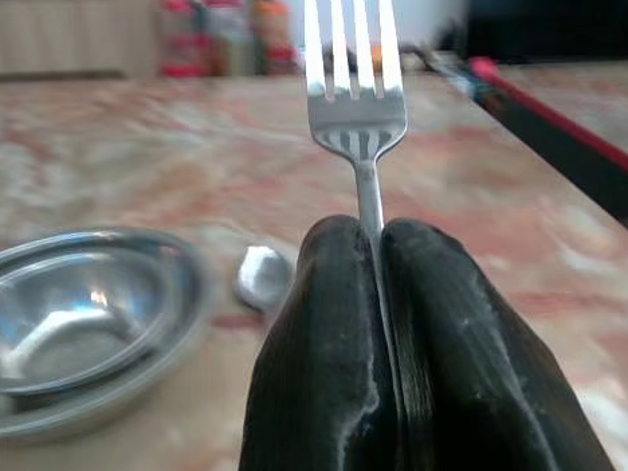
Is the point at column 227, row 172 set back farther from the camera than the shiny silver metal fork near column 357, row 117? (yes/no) yes
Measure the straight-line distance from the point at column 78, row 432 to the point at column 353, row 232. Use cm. They're about 23.0 cm apart.
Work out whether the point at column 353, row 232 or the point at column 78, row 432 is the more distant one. I think the point at column 78, row 432.
